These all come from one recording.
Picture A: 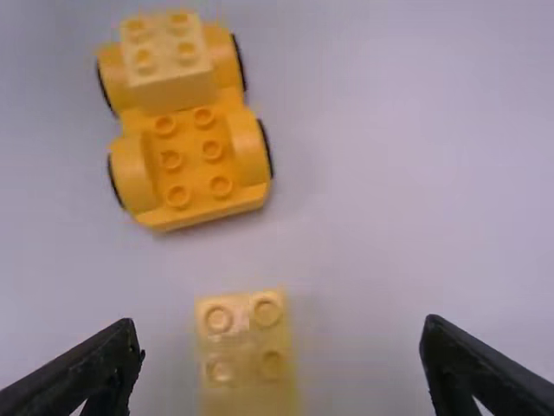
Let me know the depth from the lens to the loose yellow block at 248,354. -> 10.8 centimeters
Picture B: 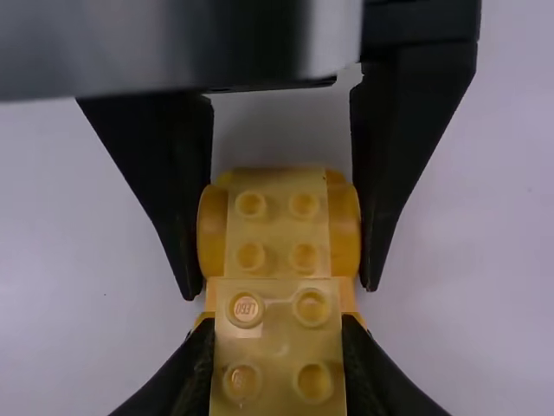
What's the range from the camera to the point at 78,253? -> 14.3 centimeters
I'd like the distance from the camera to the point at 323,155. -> 15.6 centimeters
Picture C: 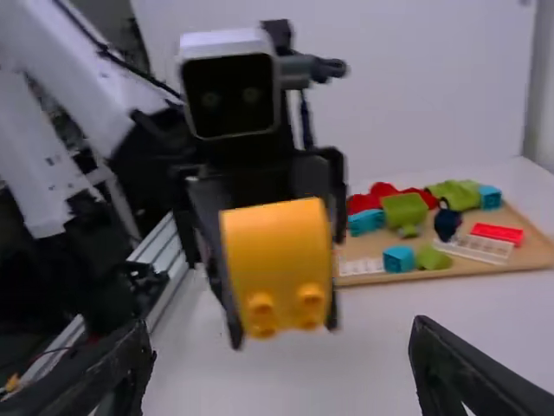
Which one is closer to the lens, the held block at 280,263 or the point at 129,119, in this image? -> The held block at 280,263
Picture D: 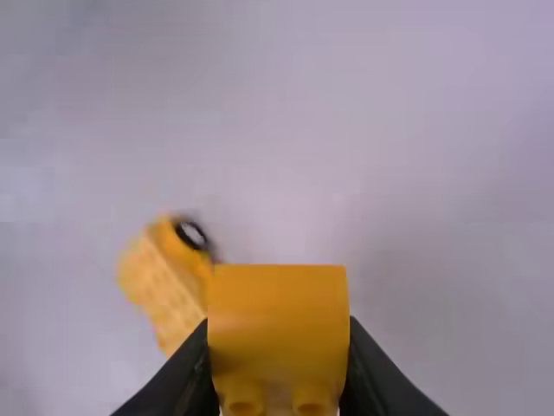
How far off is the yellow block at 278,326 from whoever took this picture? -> 7.4 centimeters
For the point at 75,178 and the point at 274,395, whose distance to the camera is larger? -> The point at 75,178
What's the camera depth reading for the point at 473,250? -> 18.5 centimeters
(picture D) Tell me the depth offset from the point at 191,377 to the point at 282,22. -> 15.9 centimeters
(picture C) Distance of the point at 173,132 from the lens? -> 27.3 centimeters
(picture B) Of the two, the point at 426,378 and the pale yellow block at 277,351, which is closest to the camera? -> The pale yellow block at 277,351
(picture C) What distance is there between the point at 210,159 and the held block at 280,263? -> 10.4 centimeters
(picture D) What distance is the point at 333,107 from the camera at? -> 21.1 centimeters
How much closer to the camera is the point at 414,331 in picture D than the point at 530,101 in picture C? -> 52.3 centimeters
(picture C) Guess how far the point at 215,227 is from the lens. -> 14.8 centimeters
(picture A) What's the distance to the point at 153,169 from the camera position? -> 12.7 centimeters
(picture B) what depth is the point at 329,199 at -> 10.5 centimeters
